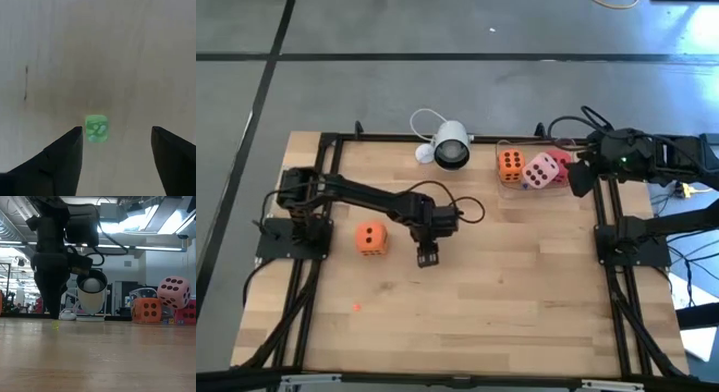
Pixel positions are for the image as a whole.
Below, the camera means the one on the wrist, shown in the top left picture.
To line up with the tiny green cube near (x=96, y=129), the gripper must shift left.
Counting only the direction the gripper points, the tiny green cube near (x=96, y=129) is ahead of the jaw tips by 1.6 centimeters.
